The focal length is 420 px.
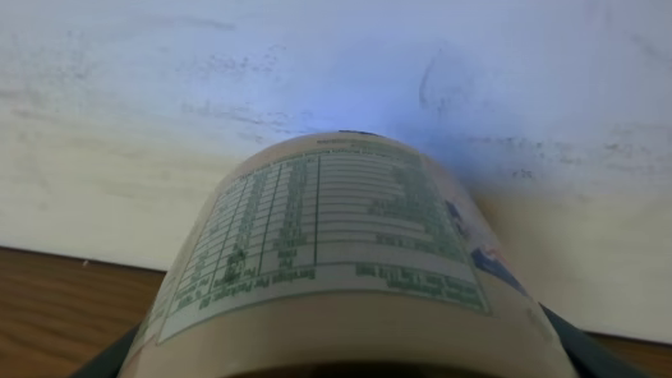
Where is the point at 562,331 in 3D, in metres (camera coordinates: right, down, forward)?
(0.039, 0.024, 0.071)

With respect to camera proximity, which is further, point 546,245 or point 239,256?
point 546,245

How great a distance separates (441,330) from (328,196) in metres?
0.03

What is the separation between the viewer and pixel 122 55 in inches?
5.30

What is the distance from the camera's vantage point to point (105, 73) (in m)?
0.14

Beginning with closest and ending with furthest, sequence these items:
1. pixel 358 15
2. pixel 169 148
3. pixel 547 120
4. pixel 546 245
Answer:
pixel 358 15 → pixel 547 120 → pixel 169 148 → pixel 546 245

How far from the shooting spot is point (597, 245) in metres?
0.18

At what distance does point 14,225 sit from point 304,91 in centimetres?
22.7

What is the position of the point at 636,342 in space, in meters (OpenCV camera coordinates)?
(0.180, 0.092, 0.249)

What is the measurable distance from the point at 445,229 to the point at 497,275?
0.036 ft

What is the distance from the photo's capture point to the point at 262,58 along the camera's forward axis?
0.13m

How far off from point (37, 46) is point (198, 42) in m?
0.06

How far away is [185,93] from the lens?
14.4cm

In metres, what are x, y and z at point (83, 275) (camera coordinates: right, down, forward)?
(-0.169, 0.058, 0.276)

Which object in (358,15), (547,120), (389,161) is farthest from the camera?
(547,120)

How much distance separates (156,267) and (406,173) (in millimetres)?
221

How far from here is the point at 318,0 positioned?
4.57 inches

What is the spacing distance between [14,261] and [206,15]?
0.26 metres

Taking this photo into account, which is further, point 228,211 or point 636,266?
point 636,266

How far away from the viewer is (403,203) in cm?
7.3

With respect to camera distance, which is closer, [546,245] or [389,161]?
[389,161]

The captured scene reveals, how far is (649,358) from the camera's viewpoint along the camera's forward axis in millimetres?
243

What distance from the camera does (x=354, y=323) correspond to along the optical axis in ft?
0.16
